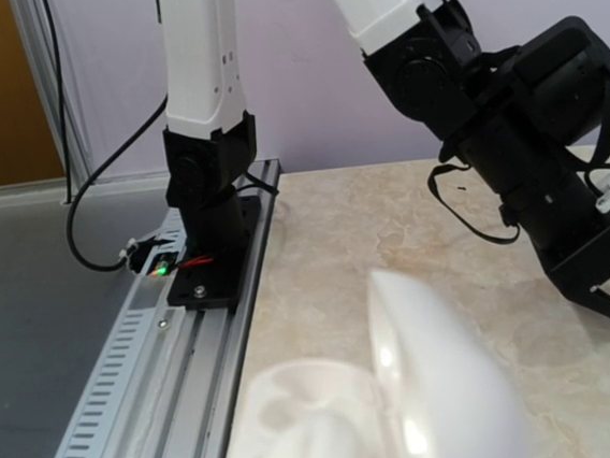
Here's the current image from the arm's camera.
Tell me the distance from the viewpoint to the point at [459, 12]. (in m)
The camera is 0.378m from the point at [459, 12].
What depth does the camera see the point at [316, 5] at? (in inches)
It's 25.8in away.
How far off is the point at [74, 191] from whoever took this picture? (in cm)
The depth is 76.5cm.
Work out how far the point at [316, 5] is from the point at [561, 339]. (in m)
About 0.482m.
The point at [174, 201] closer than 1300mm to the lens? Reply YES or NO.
YES
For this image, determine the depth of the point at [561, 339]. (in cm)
It's about 40.8cm away.
